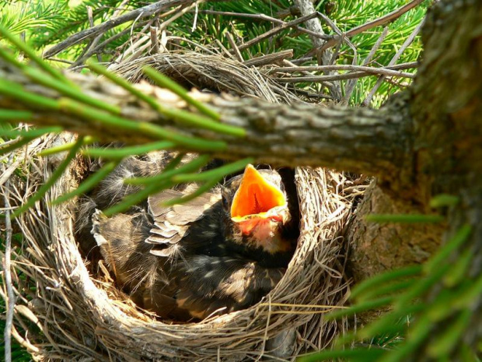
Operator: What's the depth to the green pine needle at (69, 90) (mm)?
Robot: approximately 233 mm
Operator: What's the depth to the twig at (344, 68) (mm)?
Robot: approximately 427 mm
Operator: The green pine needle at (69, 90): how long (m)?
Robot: approximately 0.033 m
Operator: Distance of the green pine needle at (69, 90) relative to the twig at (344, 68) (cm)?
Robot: approximately 22.7 cm
